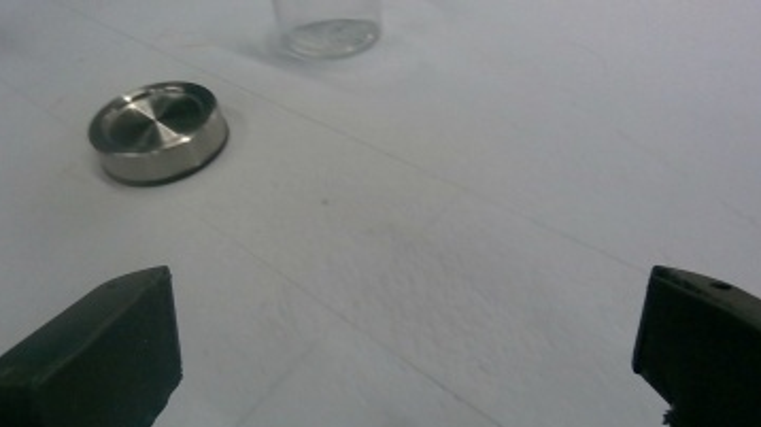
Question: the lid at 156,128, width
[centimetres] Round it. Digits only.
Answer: 7

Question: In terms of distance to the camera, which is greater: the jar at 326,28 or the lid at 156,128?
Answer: jar

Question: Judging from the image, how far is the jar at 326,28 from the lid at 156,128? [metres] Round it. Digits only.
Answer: 0.15

